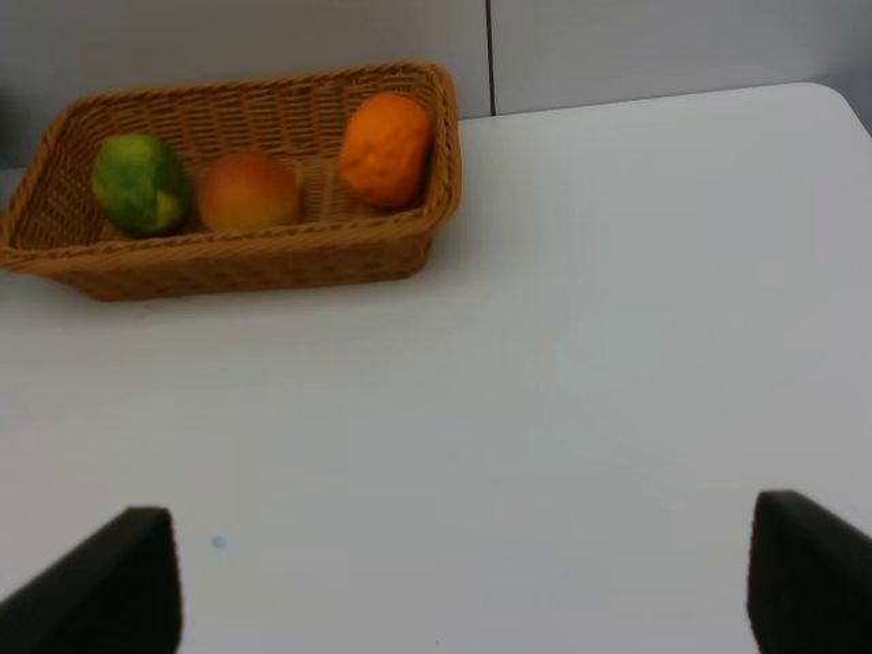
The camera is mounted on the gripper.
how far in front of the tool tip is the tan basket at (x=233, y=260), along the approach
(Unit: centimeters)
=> 39.1 centimeters
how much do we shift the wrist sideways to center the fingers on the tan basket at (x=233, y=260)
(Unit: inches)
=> 5.0 inches left
